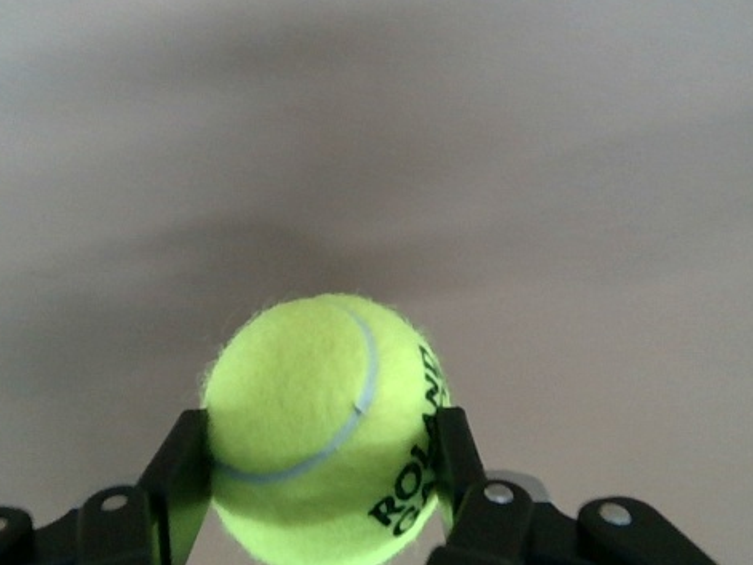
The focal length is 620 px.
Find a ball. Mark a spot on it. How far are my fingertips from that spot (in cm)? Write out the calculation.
Where the fingertips would meet: at (322, 436), depth: about 16.4 cm
Ball: at (325, 391), depth: about 14.2 cm
Forward = object depth - fingertip depth = 14.2 - 16.4 = -2.2 cm
Right of the fingertips: about 0.2 cm
Down from the fingertips: about -1.8 cm
Total distance = sqrt(forward^2 + right^2 + down^2) = sqrt((-2.2)^2 + 0.2^2 + (-1.8)^2) = 2.8 cm
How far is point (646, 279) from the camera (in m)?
0.281
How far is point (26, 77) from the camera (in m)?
0.258
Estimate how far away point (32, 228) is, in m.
0.287
